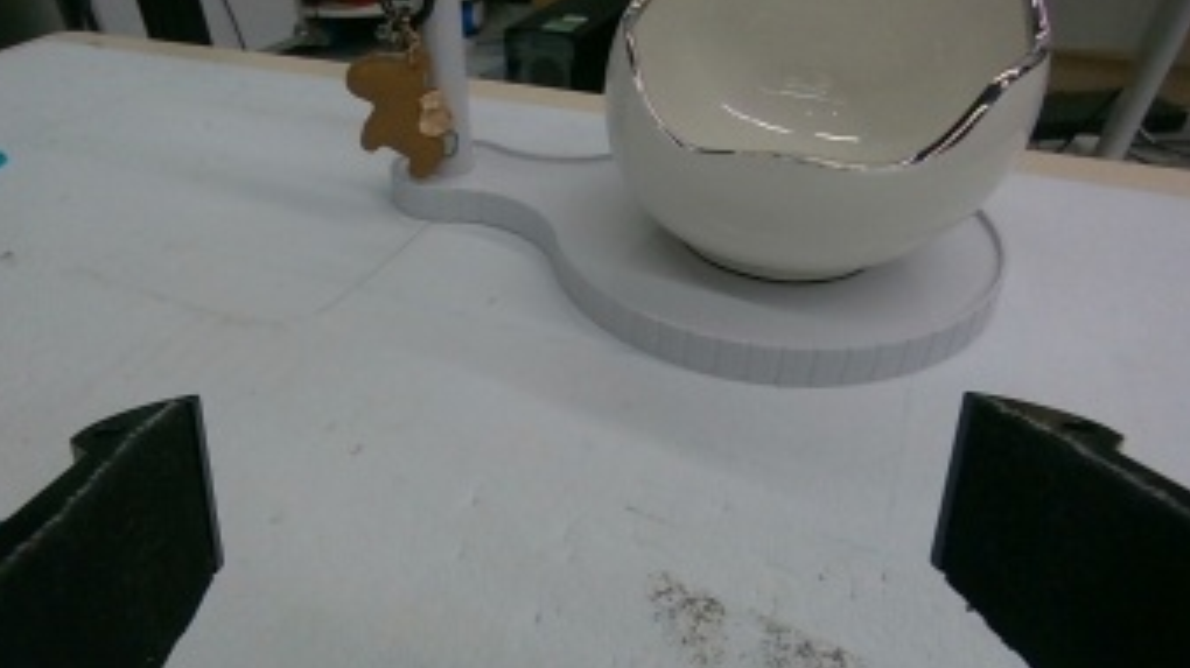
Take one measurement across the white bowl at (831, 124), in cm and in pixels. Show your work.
Actual span ≈ 12.5 cm
Edges: (607, 127), (1030, 127)
Span in pixels = 1030 − 607 = 423 px
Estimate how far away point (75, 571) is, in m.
0.063
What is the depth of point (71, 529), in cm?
6.3
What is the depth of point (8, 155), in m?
0.432
